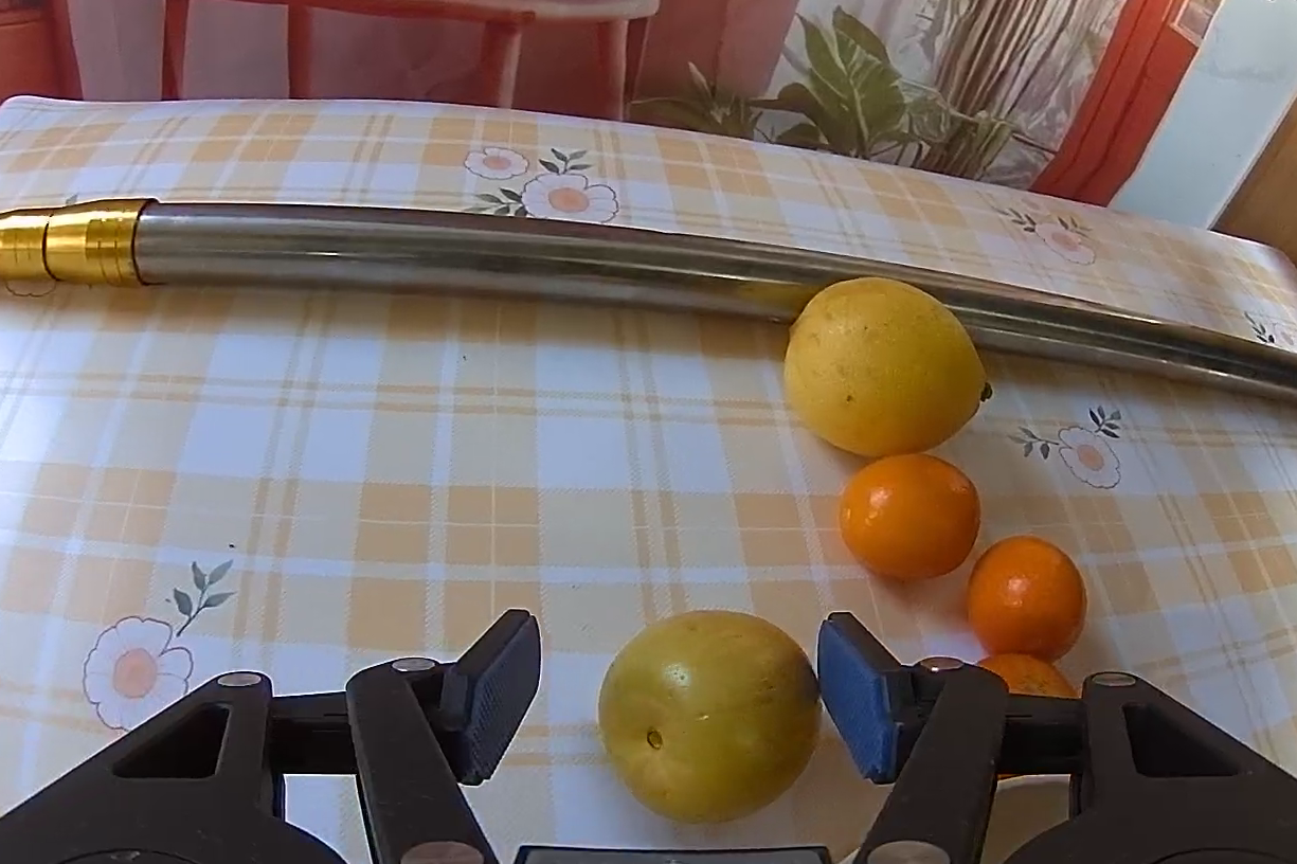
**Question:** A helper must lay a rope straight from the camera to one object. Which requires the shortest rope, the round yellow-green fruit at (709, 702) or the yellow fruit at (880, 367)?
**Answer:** the round yellow-green fruit

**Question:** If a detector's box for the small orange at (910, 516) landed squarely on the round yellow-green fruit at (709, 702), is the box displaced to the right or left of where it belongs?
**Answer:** left

